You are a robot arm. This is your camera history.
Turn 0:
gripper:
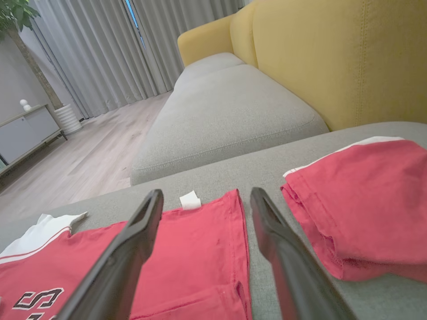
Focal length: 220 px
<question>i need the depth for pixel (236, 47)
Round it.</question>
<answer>Roughly 7 feet.</answer>
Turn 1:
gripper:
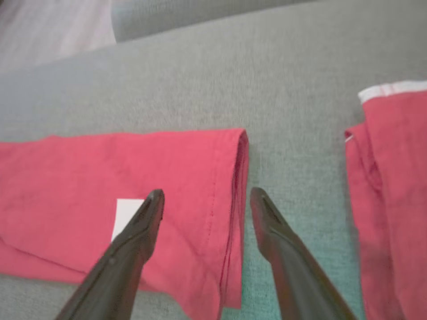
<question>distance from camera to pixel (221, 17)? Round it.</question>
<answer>Roughly 1 foot.</answer>
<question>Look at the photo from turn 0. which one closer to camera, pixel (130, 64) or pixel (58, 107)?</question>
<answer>Pixel (58, 107).</answer>
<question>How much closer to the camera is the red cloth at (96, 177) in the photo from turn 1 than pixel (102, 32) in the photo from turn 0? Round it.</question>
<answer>10 feet.</answer>
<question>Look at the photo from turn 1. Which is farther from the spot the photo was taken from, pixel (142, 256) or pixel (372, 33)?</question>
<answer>Pixel (372, 33).</answer>
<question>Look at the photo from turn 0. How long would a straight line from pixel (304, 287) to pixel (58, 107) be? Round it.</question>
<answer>Roughly 12 feet.</answer>
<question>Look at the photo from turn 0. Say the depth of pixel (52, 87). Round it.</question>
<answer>Roughly 10 feet.</answer>
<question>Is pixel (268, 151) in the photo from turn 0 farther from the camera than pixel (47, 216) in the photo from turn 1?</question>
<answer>Yes.</answer>
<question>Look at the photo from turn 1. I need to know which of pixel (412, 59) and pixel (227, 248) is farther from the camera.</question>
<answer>Pixel (412, 59).</answer>
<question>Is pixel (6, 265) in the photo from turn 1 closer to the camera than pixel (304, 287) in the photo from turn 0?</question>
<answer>No.</answer>
